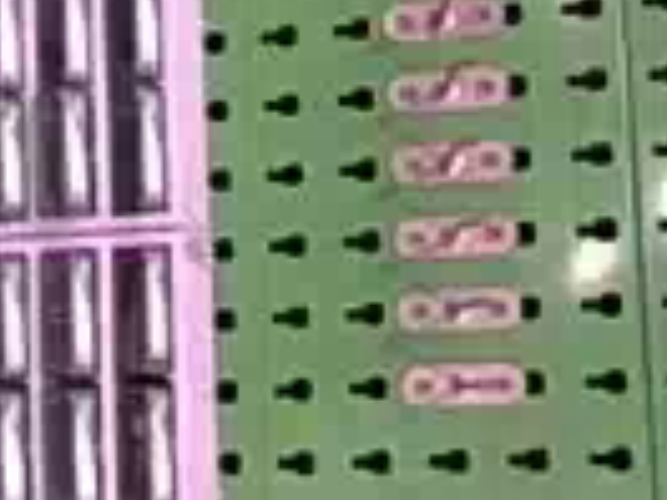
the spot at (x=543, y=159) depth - 787 mm
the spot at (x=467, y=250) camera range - 778 mm
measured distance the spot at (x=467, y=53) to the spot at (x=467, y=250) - 136 mm
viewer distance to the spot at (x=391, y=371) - 767 mm
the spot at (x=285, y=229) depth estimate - 780 mm
